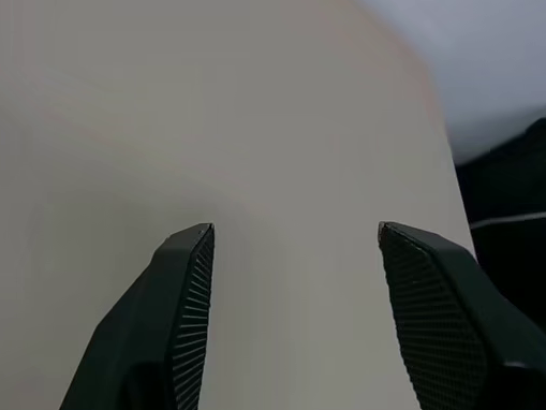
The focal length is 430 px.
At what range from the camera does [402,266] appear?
90mm

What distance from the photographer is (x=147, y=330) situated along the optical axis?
2.50 inches

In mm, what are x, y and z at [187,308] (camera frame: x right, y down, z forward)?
(-14, 17, 69)

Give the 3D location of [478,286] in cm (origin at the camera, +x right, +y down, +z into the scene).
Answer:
(3.3, 1.3, 7.1)

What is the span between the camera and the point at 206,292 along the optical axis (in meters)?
0.09

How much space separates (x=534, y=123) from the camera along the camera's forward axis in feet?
2.96

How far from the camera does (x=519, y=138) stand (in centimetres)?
92.0

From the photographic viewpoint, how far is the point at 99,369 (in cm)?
6.0

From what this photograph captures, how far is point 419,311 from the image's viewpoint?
0.08 m

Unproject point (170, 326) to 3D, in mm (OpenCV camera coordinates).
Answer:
(-15, 18, 64)

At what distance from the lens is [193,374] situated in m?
0.07

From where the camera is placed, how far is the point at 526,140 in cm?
90.8

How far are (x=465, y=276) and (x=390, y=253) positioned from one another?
24mm
